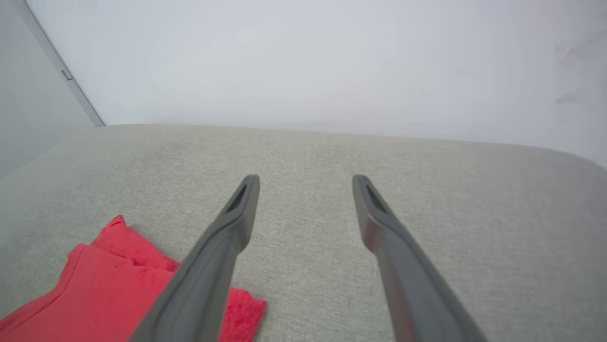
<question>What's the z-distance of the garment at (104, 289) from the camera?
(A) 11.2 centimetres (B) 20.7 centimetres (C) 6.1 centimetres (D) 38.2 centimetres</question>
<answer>B</answer>
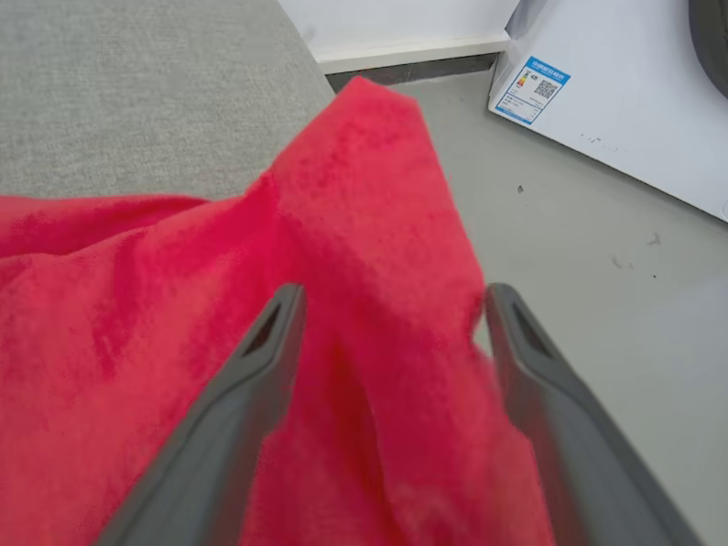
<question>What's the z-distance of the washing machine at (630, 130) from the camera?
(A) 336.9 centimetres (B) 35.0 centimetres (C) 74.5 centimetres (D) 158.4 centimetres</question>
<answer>C</answer>
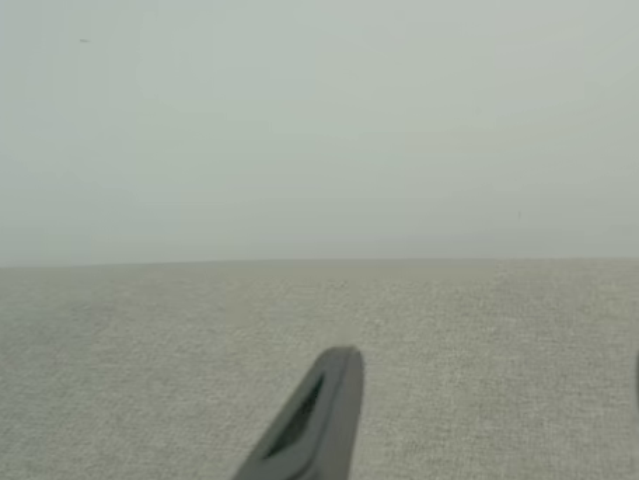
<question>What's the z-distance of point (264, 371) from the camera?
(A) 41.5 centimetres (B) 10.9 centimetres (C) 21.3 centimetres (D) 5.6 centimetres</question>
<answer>A</answer>
